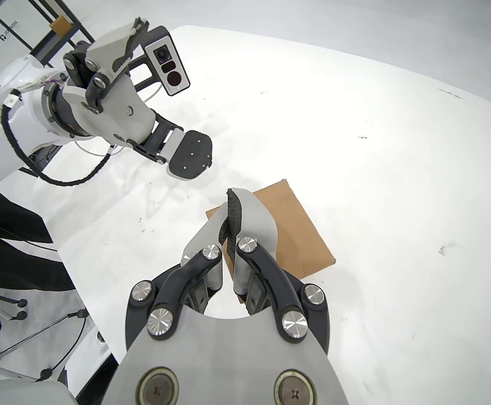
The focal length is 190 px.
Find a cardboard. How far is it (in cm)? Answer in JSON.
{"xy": [302, 252], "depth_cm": 14.6}
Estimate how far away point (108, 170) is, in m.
0.362
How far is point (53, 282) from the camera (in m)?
0.689
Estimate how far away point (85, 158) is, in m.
0.397
